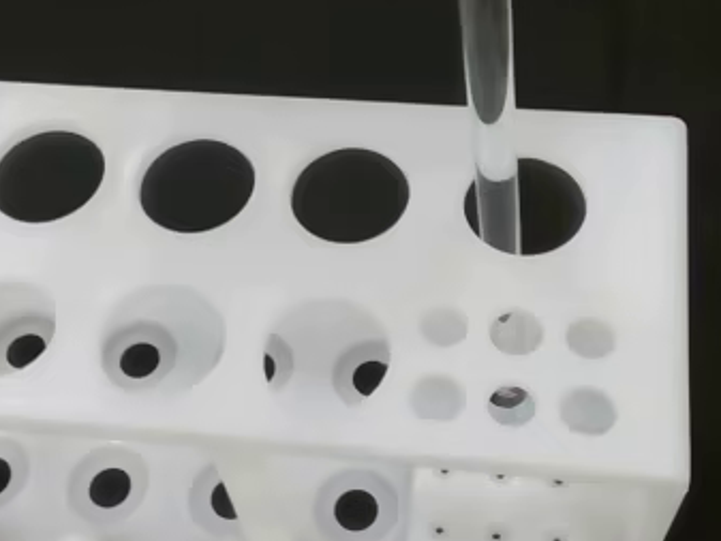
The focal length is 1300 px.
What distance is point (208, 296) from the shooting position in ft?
0.749

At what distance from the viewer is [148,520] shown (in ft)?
0.966

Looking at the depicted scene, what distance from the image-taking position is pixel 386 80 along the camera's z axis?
357 millimetres

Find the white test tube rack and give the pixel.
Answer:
[182, 375]

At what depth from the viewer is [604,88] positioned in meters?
0.351

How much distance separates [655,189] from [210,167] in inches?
5.56

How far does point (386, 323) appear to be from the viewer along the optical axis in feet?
0.733

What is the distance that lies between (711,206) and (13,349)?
177 millimetres

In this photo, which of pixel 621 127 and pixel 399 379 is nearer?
pixel 399 379

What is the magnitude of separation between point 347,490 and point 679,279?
4.10 inches

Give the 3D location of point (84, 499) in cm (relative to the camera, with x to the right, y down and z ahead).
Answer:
(-6.3, 5.2, 29.9)

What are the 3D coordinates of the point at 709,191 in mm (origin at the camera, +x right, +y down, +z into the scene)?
(88, -20, 334)

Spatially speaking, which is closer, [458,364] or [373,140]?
[458,364]

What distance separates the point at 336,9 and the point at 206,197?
0.239 feet

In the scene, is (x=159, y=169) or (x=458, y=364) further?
(x=159, y=169)

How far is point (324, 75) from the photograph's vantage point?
1.178 ft

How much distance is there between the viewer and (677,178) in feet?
0.771

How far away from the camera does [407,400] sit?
0.712 ft
